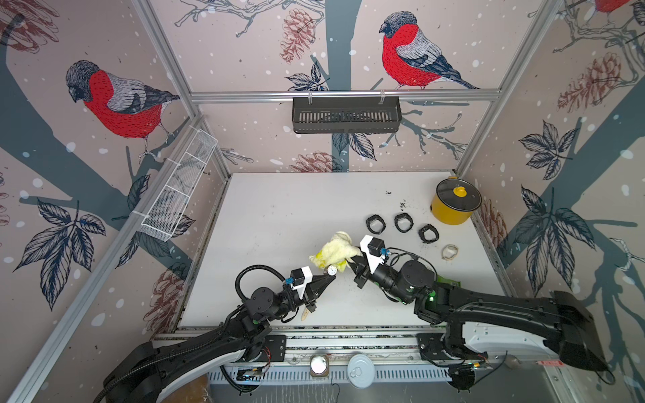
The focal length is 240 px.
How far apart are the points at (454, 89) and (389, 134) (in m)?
0.303
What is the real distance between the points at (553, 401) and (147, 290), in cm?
123.8
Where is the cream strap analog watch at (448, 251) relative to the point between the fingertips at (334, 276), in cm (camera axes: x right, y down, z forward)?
45.4, -0.6, 27.4
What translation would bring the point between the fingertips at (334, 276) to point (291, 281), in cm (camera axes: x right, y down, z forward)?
-10.5, -2.1, -9.7
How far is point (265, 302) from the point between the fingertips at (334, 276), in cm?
20.0
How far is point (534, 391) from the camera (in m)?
0.693
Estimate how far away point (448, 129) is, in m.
1.087
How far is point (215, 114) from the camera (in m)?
1.023
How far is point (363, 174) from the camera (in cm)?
125.9
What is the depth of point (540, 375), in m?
0.717
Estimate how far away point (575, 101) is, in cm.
63.3
